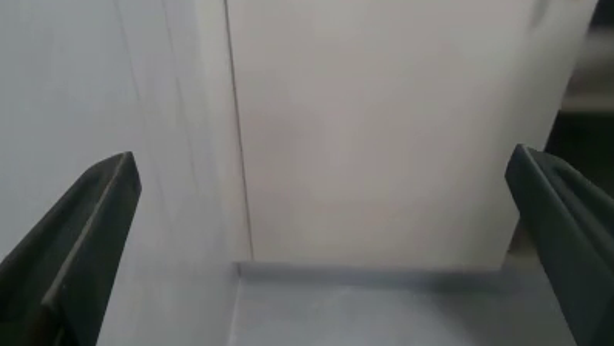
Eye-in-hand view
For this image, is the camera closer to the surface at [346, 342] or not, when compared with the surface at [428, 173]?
Nope.

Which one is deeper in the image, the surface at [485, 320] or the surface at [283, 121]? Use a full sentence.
For the surface at [283, 121] versus the surface at [485, 320], the deeper object is the surface at [485, 320].

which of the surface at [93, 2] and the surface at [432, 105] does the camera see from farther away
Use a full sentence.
Comparing how far the surface at [93, 2] and the surface at [432, 105] are from the camera, the farther is the surface at [432, 105].

